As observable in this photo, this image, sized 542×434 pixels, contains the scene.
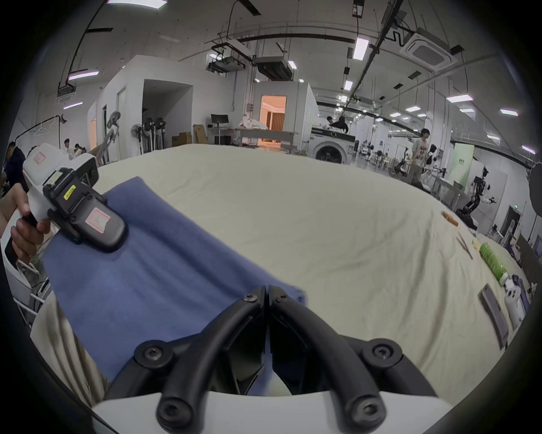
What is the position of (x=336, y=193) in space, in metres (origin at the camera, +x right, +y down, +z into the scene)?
(0.185, -0.069, 0.425)

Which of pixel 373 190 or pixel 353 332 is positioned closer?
pixel 353 332

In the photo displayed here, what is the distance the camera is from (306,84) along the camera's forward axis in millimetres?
5053

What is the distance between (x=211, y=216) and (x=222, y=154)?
0.640m

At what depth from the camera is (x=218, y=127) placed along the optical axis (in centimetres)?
525.8

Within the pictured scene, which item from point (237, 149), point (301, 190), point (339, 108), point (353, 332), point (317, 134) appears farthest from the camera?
point (339, 108)

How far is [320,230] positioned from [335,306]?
0.451 feet

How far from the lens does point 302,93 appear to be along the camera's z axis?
17.340 feet

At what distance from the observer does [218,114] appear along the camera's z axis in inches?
214.23

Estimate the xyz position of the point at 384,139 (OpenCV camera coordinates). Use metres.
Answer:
(5.577, -3.846, 6.023)

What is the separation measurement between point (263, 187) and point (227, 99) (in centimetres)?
734.8

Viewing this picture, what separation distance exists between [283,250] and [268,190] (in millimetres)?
205

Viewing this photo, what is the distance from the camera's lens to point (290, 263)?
194 millimetres

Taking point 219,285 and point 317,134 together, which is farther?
point 317,134

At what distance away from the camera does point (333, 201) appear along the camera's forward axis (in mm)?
374

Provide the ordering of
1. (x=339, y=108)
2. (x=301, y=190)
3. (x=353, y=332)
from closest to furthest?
(x=353, y=332) → (x=301, y=190) → (x=339, y=108)

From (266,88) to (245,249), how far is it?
7.786 meters

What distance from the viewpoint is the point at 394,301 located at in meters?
0.142

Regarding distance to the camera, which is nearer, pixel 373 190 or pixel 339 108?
pixel 373 190

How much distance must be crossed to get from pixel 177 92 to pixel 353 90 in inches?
302.14

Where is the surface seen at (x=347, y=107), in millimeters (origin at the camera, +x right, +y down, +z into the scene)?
(3811, -5488, 6231)

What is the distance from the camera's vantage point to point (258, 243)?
21.9 centimetres

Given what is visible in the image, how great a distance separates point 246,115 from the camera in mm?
5976
